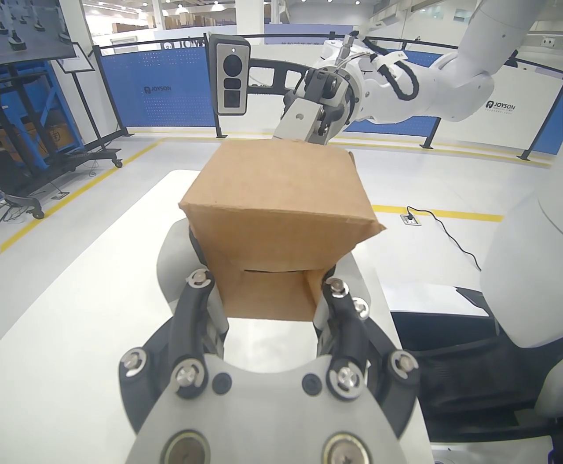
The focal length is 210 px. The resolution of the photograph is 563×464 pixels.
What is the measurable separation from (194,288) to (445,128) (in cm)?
382.7

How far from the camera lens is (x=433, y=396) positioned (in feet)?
1.72

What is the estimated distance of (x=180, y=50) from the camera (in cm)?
240.9

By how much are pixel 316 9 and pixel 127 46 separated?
3262 millimetres

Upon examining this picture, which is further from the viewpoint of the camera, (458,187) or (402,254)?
(458,187)

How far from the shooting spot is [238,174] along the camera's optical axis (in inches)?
3.75

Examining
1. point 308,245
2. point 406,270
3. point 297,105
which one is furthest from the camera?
point 406,270

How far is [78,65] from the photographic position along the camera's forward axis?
6.456 feet

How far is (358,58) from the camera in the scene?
22.1 centimetres

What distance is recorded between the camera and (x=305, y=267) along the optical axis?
0.10 meters

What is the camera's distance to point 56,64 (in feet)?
6.35

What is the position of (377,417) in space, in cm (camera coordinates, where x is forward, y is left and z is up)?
(5.0, -2.7, -4.6)

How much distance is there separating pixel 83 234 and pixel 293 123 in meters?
1.80

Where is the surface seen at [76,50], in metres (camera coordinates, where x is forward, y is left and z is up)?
(1.877, 1.951, 1.886)

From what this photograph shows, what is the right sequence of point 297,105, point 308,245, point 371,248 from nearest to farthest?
point 308,245, point 297,105, point 371,248

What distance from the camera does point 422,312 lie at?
0.60 m

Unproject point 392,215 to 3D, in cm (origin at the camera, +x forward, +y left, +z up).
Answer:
(158.7, -94.1, 15.8)

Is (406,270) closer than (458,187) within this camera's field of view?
Yes

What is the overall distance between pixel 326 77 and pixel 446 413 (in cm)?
78.5

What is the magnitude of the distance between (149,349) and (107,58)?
156.78 inches

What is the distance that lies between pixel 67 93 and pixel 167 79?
1157mm

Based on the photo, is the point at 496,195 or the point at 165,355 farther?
the point at 496,195

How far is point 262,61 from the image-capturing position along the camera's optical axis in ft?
0.70
